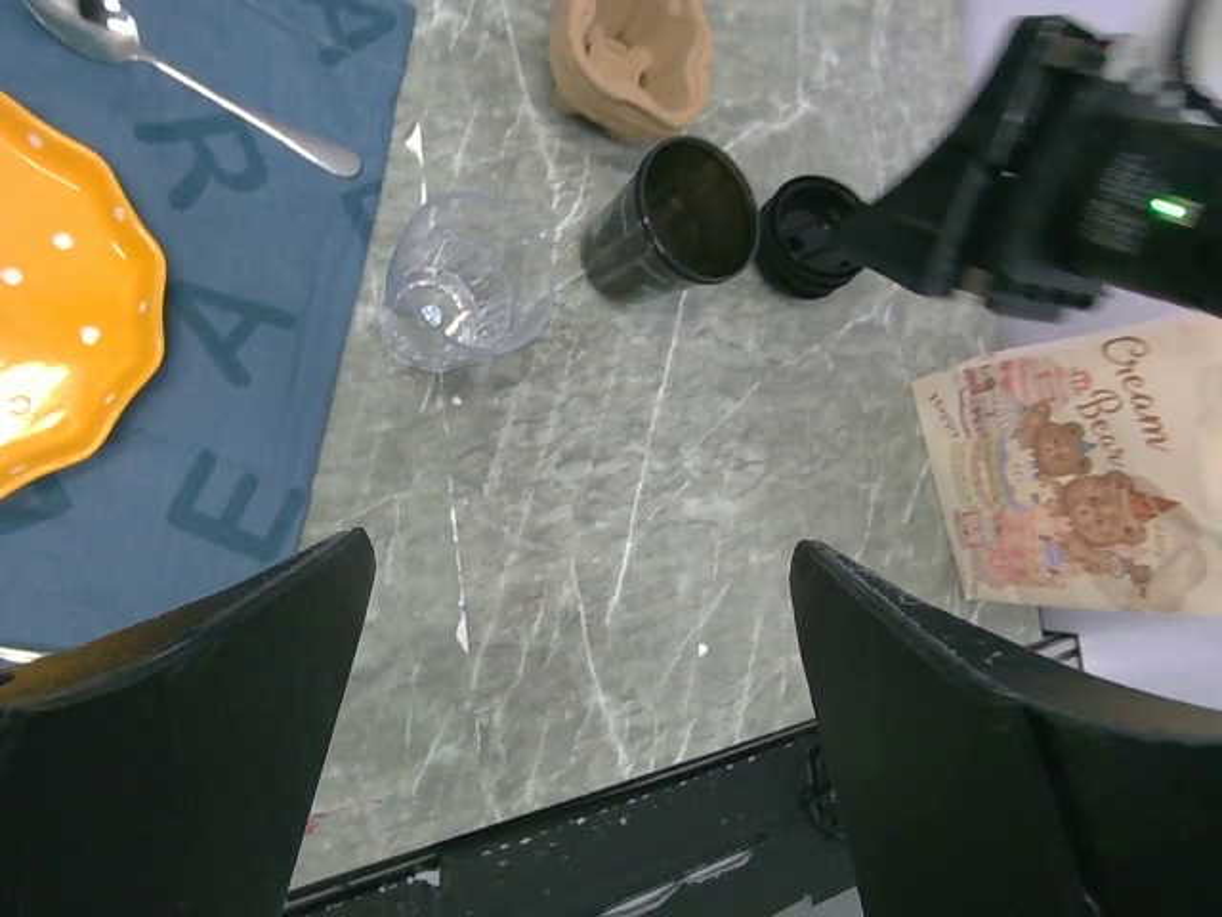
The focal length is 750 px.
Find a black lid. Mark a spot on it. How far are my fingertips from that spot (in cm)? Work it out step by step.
Where the fingertips would meet: at (578, 552), depth ≈ 14.9 cm
Black lid: at (799, 258), depth ≈ 56.8 cm
Forward = object depth − fingertip depth = 56.8 − 14.9 = 41.9 cm
Right of the fingertips ≈ 15.1 cm
Down from the fingertips ≈ -17.3 cm
Total distance = √(forward² + right² + down²) = √(41.9² + 15.1² + (-17.3)²) = 47.8 cm
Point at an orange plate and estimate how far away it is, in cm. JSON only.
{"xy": [83, 266], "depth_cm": 35.5}
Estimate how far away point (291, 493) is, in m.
0.402
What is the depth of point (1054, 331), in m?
0.751
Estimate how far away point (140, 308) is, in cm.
36.1
